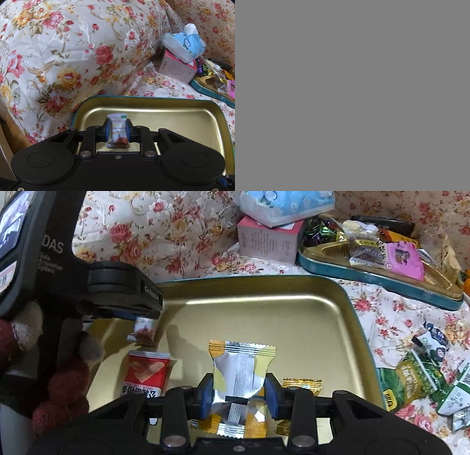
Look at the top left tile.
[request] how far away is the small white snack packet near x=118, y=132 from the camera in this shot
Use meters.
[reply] 0.147 m
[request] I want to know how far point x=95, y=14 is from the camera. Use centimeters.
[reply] 10.7 cm
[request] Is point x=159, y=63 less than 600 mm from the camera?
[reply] yes
